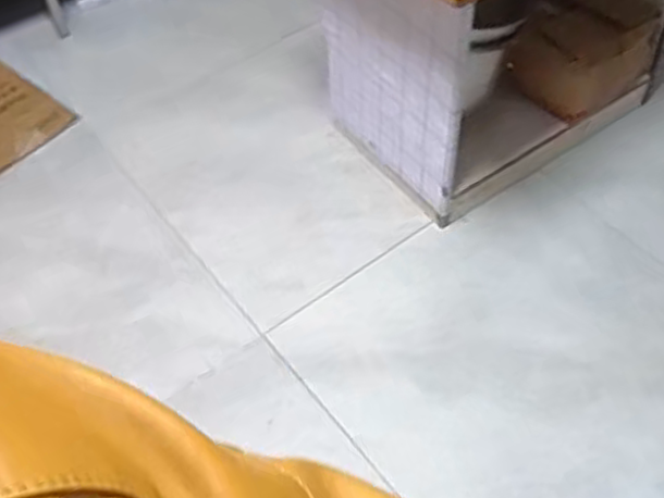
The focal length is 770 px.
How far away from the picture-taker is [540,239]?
179.8 cm

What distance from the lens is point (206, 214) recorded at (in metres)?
1.942

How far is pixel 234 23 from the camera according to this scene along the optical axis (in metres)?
2.382

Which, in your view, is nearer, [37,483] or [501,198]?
[37,483]

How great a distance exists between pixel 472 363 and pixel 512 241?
32.7cm

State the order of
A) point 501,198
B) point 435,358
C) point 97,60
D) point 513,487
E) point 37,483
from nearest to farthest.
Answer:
point 37,483
point 513,487
point 435,358
point 501,198
point 97,60

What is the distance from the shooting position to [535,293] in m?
1.727

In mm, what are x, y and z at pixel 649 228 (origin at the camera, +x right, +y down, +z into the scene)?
(747, -48, 1785)

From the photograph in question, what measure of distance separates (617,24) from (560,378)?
84.2cm

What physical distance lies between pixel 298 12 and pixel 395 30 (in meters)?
0.805

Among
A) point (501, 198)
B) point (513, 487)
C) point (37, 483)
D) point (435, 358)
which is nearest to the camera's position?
point (37, 483)

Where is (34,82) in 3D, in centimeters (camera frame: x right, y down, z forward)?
(-86.2, -48.8, 228.2)

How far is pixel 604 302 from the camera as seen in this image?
1.702 metres

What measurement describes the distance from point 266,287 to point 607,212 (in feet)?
2.718

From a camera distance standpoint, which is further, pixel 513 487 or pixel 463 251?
pixel 463 251

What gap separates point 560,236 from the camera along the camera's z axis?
5.916 ft

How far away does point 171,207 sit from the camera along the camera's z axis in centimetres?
196.6

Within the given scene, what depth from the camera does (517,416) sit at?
1561 mm

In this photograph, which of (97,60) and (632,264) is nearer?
(632,264)

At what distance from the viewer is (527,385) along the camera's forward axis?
160.2 cm

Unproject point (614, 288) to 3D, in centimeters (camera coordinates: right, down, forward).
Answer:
(63.8, 8.8, 171.8)

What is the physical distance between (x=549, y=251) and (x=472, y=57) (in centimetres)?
50.4

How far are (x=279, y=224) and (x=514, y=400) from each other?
27.50 inches
